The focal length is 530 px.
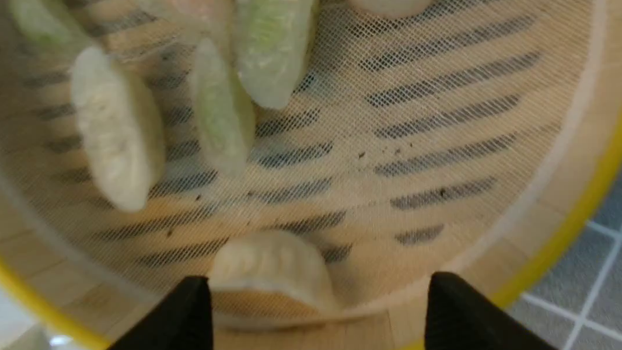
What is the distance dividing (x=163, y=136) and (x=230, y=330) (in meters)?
0.090

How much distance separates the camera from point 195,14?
7.99 inches

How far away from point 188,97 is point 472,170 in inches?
4.80

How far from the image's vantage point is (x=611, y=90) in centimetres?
18.9

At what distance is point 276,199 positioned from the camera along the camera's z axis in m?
0.225

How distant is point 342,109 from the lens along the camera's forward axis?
0.220m

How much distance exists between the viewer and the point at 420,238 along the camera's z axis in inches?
8.83

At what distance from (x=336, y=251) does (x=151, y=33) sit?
0.396 ft

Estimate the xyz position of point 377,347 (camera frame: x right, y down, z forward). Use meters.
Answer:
(0.024, 0.064, 0.196)

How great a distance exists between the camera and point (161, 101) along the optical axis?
0.224 m

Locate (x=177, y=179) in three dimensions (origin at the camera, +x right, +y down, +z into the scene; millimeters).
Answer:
(-58, 2, 228)

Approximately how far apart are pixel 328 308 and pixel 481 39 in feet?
0.412

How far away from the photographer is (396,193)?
0.223m

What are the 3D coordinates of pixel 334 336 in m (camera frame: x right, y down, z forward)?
(0.010, 0.066, 0.216)

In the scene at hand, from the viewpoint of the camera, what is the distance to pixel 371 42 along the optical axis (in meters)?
0.217

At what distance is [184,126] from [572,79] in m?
0.157

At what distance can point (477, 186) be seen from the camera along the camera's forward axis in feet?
0.722

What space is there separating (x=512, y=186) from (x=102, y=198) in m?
0.172
